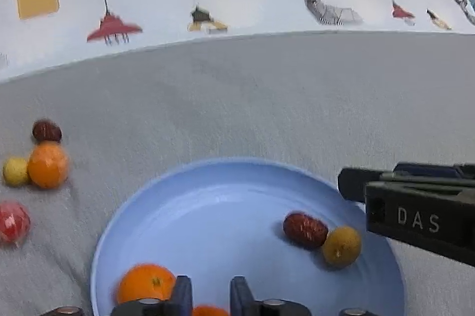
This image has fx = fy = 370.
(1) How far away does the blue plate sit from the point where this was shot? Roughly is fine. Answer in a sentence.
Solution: The depth is 27 centimetres.
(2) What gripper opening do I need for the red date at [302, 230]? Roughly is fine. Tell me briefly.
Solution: About 2 centimetres, judging by the image.
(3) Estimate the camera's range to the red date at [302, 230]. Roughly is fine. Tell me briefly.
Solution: Around 26 centimetres.
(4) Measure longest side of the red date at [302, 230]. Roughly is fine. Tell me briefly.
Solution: Somewhere around 3 centimetres.
